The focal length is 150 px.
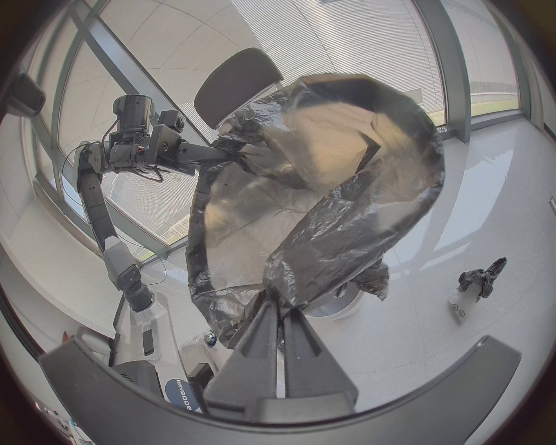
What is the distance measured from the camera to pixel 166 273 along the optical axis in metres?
1.358

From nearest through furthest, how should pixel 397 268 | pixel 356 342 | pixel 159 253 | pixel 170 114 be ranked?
pixel 170 114
pixel 356 342
pixel 397 268
pixel 159 253

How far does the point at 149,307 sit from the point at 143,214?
4.582ft

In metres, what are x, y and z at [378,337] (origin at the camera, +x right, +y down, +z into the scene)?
(0.309, 0.349, 0.325)

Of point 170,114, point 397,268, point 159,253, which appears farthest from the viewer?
point 159,253

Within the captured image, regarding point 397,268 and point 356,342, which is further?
point 397,268

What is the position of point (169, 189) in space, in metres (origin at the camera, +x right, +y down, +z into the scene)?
(-0.855, -0.263, 1.031)

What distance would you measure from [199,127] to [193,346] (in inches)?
39.88

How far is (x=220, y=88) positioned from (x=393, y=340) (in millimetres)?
1082

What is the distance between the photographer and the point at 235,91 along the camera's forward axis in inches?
18.73

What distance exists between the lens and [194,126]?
0.698m

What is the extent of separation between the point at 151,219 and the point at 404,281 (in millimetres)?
1982

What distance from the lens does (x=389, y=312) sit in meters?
0.353

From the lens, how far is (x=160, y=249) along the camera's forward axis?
5.094 ft

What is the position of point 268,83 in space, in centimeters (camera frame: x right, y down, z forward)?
(-3.2, -54.4, 45.7)

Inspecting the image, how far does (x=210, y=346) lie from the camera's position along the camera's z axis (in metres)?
0.312

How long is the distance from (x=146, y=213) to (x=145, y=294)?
1.323 m

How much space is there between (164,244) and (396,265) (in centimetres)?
215.8

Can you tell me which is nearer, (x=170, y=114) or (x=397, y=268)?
(x=170, y=114)

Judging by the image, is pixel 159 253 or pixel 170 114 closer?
pixel 170 114

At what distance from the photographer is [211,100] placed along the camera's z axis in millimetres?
500

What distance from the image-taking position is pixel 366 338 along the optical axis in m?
0.344

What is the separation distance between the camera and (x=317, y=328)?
1.464 feet
